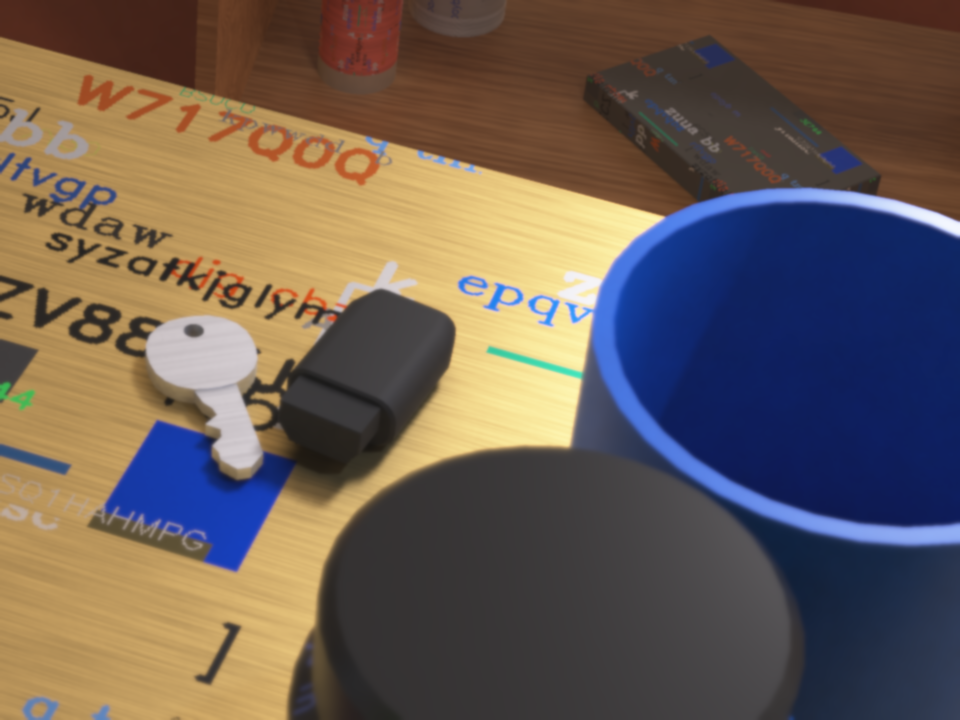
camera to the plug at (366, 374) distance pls About 46.7cm.
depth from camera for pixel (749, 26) About 176.2cm.
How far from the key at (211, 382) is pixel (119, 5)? About 129.1cm.
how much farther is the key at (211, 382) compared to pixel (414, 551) About 18.3cm.
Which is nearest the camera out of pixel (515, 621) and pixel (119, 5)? Pixel (515, 621).
